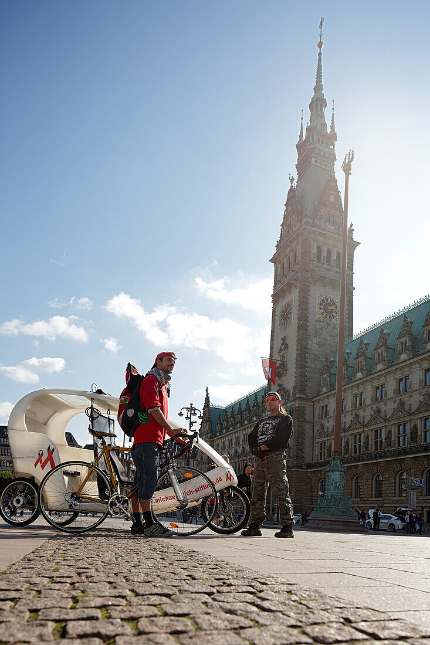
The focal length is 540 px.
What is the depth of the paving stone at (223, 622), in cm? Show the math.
Opposite edges: (194, 621), (250, 620)
Physical span ≈ 18.8 cm
Apparent span = √((250 - 194)² + (621 - 620)²) = 56 px
Depth = focal length · physical span / apparent span = 540 · 18.8 / 56 = 181.3 cm
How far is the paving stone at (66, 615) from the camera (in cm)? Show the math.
Opposite edges: (38, 613), (101, 614)
Physical span ≈ 21.5 cm
Apparent span = √((101 - 38)² + (614 - 613)²) = 63 px
Depth = focal length · physical span / apparent span = 540 · 21.5 / 63 = 184.3 cm
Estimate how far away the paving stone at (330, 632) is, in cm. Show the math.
Opposite edges: (302, 631), (367, 638)
Physical span ≈ 20.4 cm
Apparent span = √((367 - 302)² + (638 - 631)²) = 65 px
Depth = focal length · physical span / apparent span = 540 · 20.4 / 65 = 169.5 cm
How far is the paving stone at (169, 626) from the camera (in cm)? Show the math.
Opposite edges: (137, 624), (191, 625)
Physical span ≈ 17.5 cm
Apparent span = √((191 - 137)² + (625 - 624)²) = 54 px
Depth = focal length · physical span / apparent span = 540 · 17.5 / 54 = 175.0 cm
